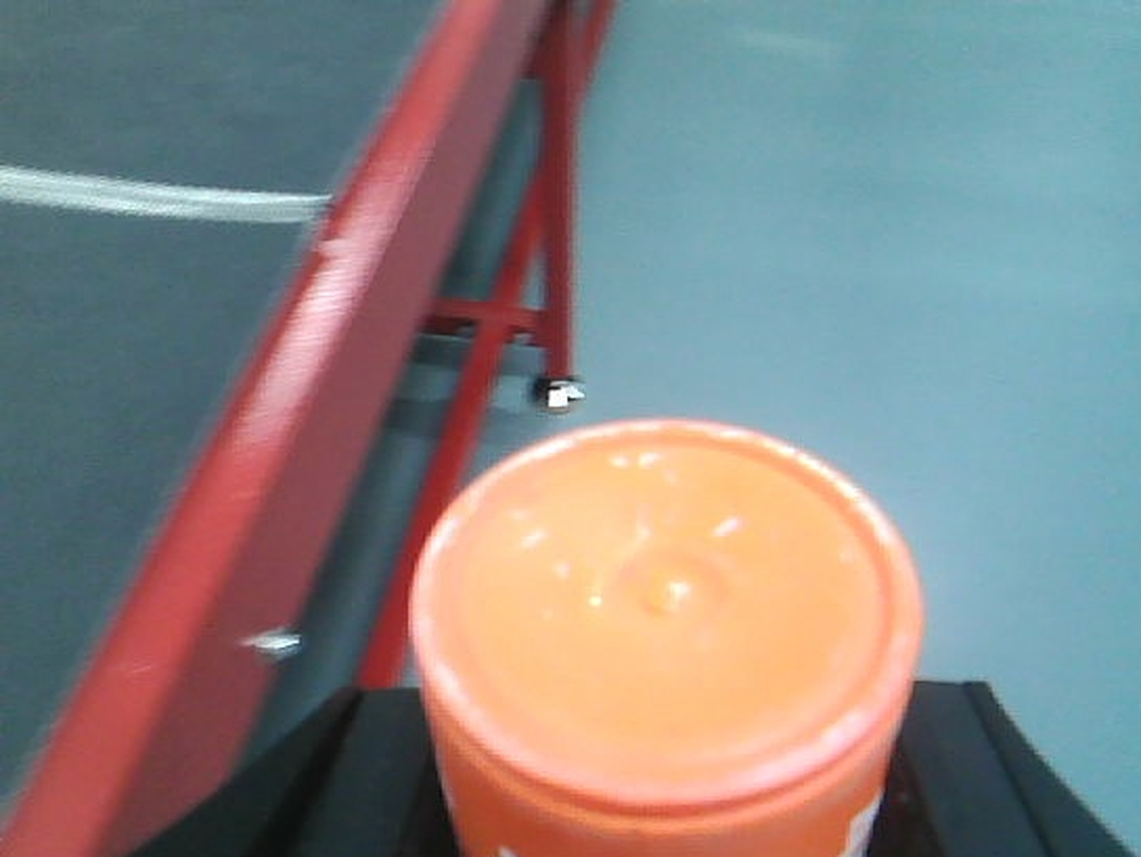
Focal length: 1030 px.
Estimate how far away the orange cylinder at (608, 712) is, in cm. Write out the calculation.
Real span ~ 4.4 cm
Opposite edges: (426, 712), (905, 712)
Span in pixels = 905 - 426 = 479 px
Depth = focal length * real span / span in pixels = 1030 * 4.4 / 479 = 9.5 cm
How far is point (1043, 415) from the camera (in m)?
1.611
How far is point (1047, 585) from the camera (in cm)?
141.4
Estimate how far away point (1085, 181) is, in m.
2.011
